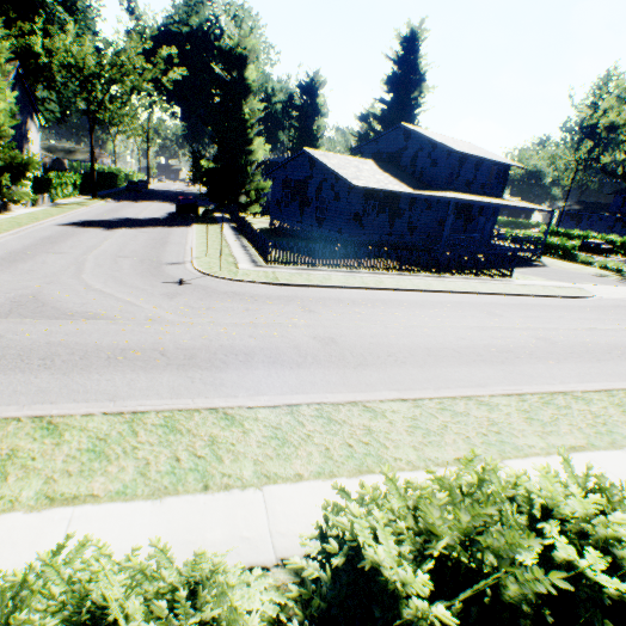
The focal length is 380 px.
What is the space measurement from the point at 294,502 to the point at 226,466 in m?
1.12

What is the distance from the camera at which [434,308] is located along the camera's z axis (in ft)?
50.0

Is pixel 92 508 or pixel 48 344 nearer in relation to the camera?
pixel 92 508

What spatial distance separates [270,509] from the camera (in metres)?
4.85

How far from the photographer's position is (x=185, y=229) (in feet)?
90.1

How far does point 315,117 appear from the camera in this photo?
60752mm

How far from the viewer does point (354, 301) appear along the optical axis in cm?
1485

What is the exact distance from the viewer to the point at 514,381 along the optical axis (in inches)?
382

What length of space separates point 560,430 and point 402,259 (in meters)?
14.5

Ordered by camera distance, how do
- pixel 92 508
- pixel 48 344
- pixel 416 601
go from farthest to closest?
pixel 48 344 → pixel 92 508 → pixel 416 601

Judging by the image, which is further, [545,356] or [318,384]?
[545,356]

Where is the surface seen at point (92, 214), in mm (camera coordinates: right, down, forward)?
(-17266, -7728, 29393)

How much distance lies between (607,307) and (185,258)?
69.0ft

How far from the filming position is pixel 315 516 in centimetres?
484

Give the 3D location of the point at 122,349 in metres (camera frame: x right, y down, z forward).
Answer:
(-4.38, 0.83, 8.65)

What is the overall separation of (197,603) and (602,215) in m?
81.5

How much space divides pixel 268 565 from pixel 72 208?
3444 centimetres

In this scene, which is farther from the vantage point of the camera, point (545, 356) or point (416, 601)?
point (545, 356)

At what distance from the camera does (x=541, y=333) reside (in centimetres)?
1381

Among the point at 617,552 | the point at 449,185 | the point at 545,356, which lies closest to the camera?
the point at 617,552

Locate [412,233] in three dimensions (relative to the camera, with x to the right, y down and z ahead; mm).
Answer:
(8221, -6607, 31853)

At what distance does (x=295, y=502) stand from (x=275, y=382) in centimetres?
331

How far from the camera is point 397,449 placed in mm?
6328
